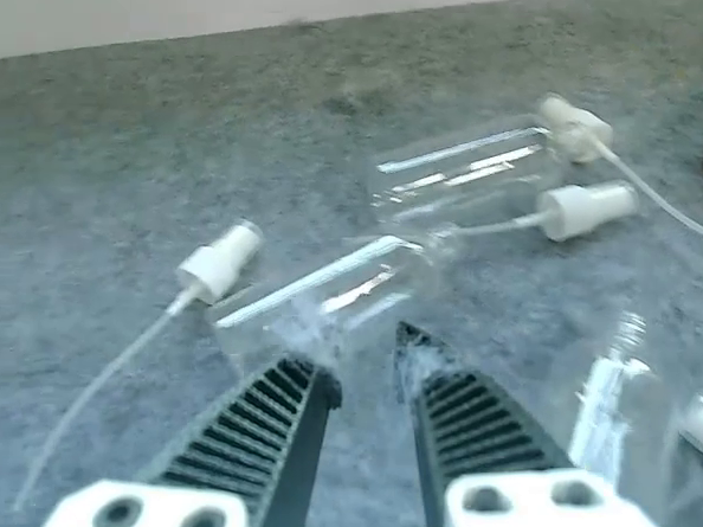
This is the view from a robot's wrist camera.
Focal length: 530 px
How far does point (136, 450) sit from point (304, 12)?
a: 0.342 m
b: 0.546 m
a
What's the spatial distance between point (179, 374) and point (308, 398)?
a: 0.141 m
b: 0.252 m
a
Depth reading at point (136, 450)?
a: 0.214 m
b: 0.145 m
a
